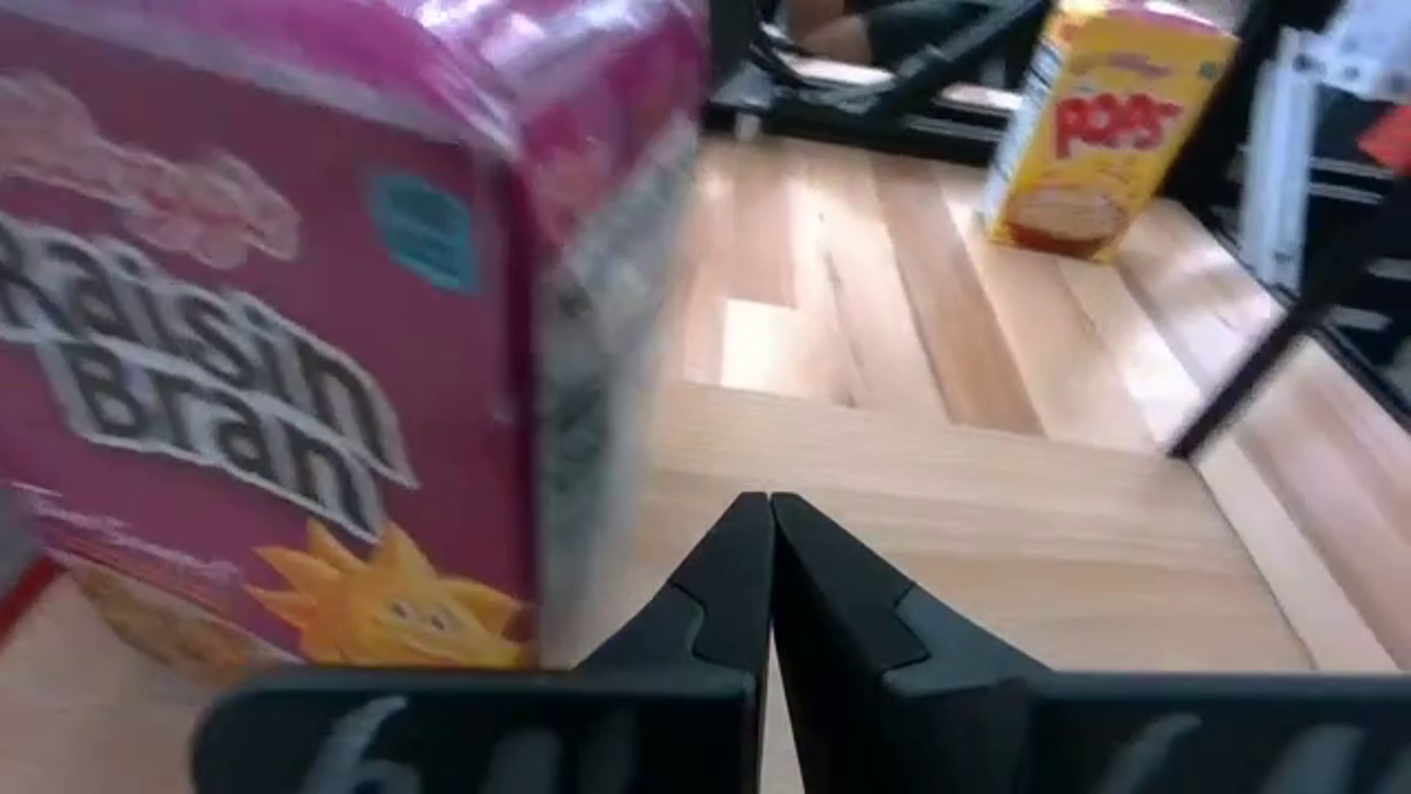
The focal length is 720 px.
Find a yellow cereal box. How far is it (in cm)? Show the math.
Location: (1134, 56)
Opposite edges: (1025, 90), (1167, 166)
Apparent span = sqrt((1167 - 1025)^2 + (166 - 90)^2) = 161 px
True span ≈ 8.2 cm
Depth = focal length * true span / apparent span = 720 * 8.2 / 161 = 36.7 cm
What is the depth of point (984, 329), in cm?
33.5
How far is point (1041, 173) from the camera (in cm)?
37.5
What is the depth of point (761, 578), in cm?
7.5
